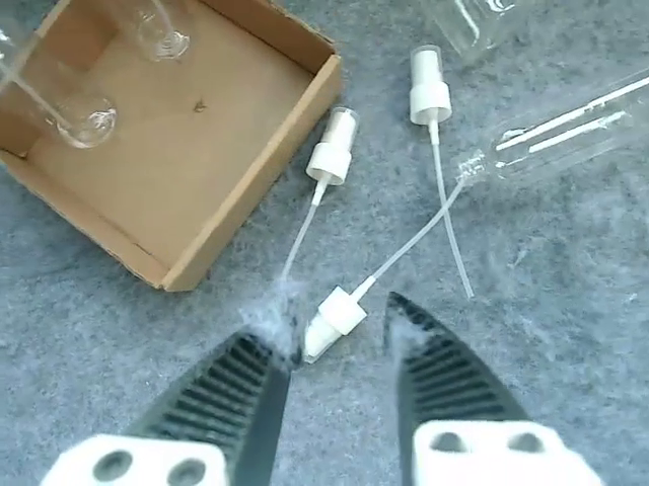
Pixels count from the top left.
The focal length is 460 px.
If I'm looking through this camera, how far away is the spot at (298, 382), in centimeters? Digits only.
26.0
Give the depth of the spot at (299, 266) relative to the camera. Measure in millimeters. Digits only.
268
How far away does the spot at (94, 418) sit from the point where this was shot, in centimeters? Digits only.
26.7
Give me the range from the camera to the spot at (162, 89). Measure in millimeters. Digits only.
289
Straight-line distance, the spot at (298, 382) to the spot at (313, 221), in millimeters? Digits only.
93
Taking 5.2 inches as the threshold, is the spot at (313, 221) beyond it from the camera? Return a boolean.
True
